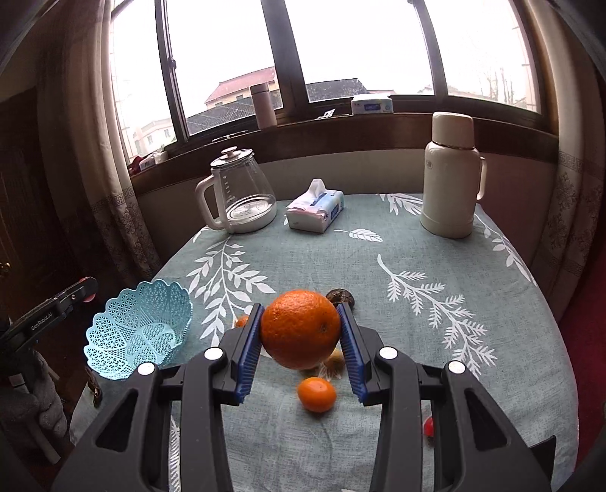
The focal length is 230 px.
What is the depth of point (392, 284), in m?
0.342
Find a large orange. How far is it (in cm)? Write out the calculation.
Pixel: (302, 323)
Edge pixels: (272, 357), (329, 300)
Size in the image = √((329 - 272)² + (357 - 300)²) = 81 px
Actual size ≈ 3.7 cm
Depth = focal length × actual size / size in the image = 230 × 3.7 / 81 = 10.5 cm
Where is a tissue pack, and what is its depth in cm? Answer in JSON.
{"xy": [310, 212], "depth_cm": 49.7}
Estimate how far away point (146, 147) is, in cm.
93.9
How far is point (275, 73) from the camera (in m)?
0.701
